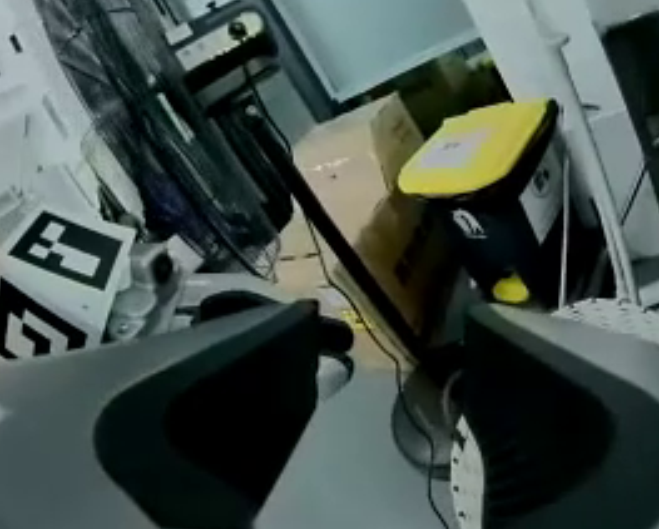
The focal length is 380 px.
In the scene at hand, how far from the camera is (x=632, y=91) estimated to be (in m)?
0.243

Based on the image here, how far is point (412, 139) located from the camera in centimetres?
135.1

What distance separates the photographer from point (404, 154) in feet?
4.264

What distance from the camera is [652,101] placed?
23.6 cm

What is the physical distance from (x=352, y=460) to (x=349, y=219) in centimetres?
74.4

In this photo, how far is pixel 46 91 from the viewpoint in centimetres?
298.9

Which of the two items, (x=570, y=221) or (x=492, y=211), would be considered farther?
(x=570, y=221)

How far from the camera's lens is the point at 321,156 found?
4.523 feet

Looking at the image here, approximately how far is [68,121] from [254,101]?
3518 millimetres

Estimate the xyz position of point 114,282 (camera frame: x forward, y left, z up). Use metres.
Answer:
(0.199, 0.113, -0.014)

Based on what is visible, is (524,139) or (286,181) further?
(524,139)

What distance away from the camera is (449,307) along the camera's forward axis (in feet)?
4.496

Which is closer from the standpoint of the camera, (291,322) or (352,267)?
(291,322)

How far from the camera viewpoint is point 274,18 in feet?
4.921

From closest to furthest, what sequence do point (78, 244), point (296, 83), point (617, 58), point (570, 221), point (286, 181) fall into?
point (78, 244), point (617, 58), point (286, 181), point (570, 221), point (296, 83)

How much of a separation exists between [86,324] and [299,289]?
107.4 cm

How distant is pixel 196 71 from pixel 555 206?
3.052 ft

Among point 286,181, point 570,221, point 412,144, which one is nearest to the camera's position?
point 286,181

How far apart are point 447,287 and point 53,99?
3745mm

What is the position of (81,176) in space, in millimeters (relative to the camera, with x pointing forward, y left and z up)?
(3681, 2611, 737)

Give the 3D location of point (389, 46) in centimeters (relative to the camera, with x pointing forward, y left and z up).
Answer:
(139.3, -23.7, 90.3)

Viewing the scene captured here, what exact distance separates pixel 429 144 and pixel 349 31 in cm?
76.9

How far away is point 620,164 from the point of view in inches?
29.48
